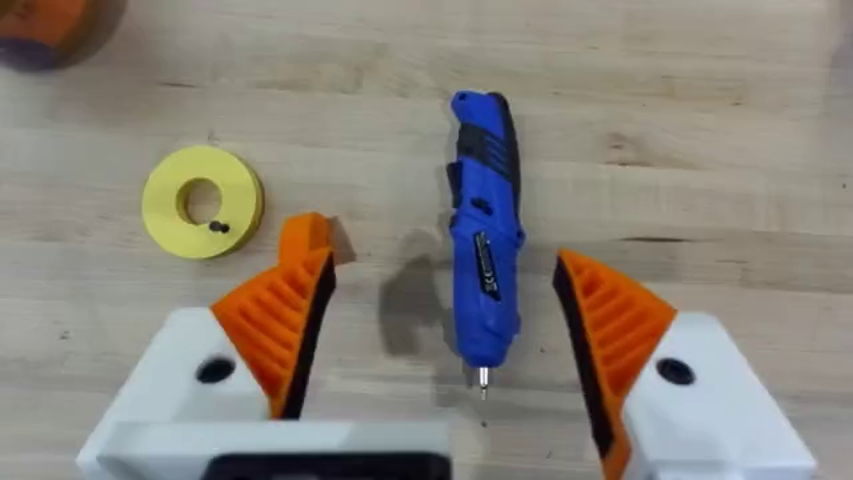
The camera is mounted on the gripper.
Question: What's the end-to-end length of the screwdriver (centimetres)?
Answer: It's 20.2 centimeters long.

Question: What width must the gripper clear to close on the screwdriver (centimetres)?
Answer: I'd put it at 5.3 centimeters.

Question: what is distance between the spool at pixel column 204, row 200 and the screwdriver at pixel column 483, row 232
Report lengths in centimetres.
Answer: Around 22.6 centimeters.

